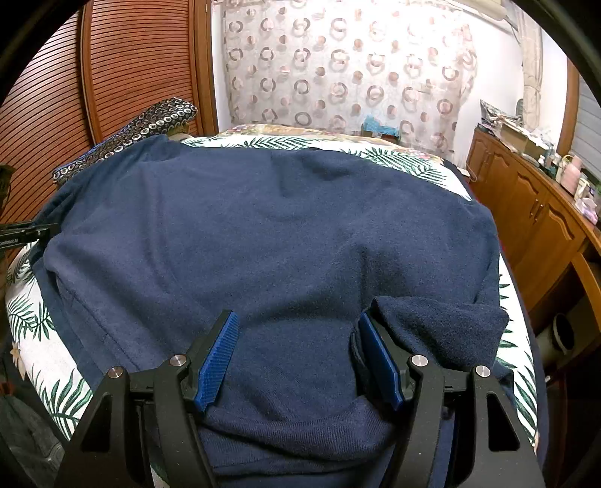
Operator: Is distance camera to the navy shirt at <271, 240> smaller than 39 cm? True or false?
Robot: True.
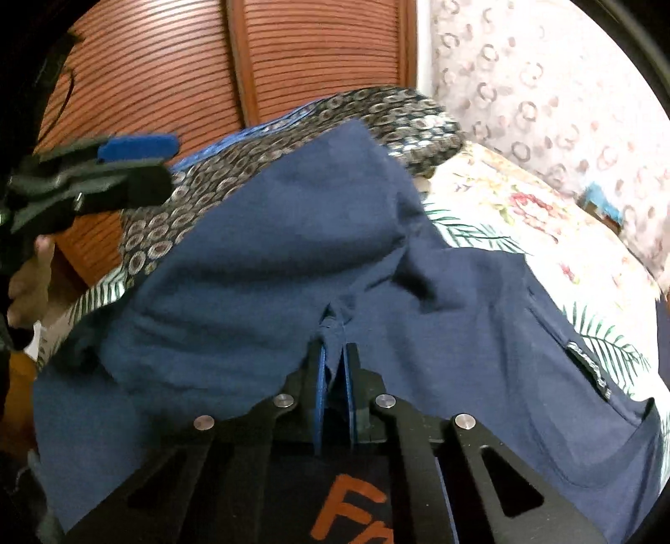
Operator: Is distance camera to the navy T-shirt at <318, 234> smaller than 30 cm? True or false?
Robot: True.
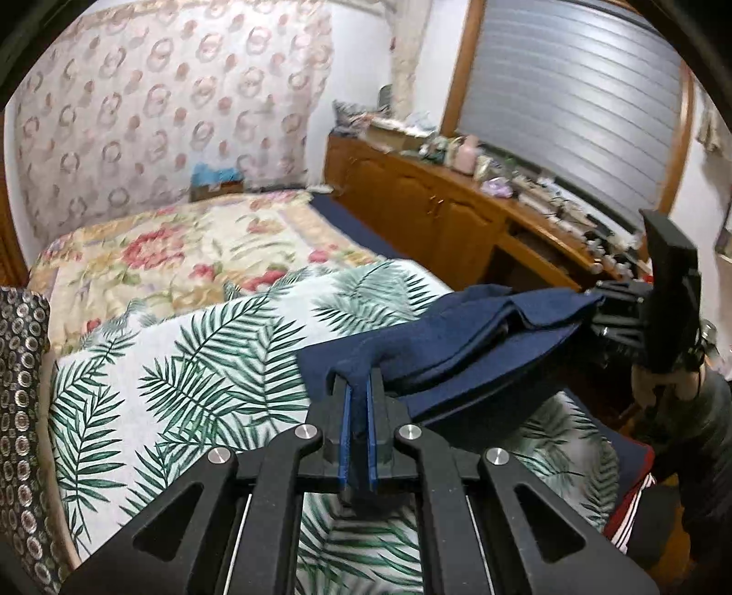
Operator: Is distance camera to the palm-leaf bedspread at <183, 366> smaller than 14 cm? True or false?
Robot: False.
